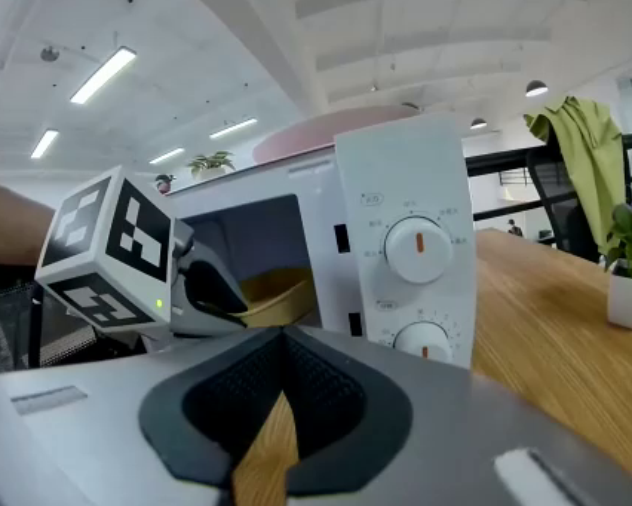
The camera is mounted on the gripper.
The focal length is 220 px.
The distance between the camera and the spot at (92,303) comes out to 9.2cm.
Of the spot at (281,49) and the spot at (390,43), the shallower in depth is the spot at (281,49).
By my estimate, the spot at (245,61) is 270.9cm from the camera.
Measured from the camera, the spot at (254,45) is 113.1cm away.
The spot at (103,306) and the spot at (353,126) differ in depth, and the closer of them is the spot at (103,306).
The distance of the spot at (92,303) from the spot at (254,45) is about 182.6cm.
